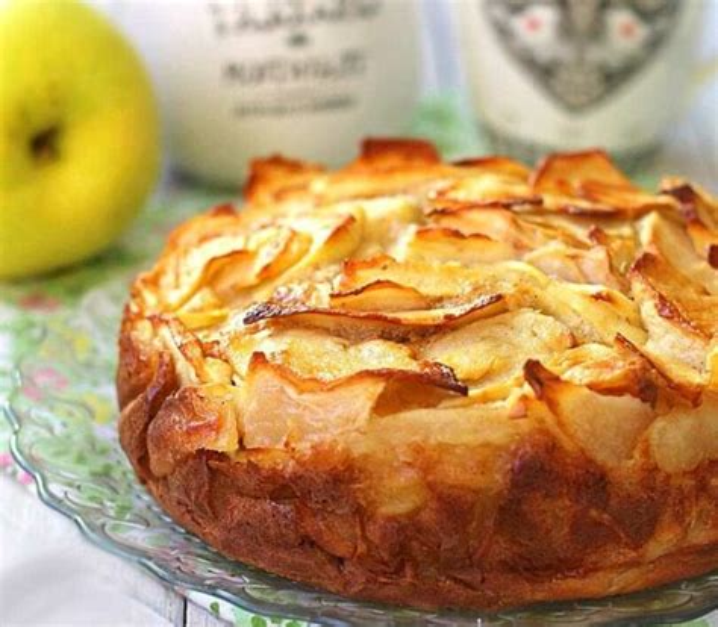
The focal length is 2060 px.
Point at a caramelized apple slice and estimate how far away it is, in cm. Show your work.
Location: (377, 321)
Edges: (244, 321), (505, 309)
Apparent size = sqrt((505 - 244)^2 + (321 - 309)^2) = 261 px
Real size ≈ 6.7 cm
Distance = focal length * real size / apparent size = 2060 * 6.7 / 261 = 52.9 cm
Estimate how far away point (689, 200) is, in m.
0.595
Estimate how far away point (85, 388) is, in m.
0.620
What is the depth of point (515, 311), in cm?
53.1
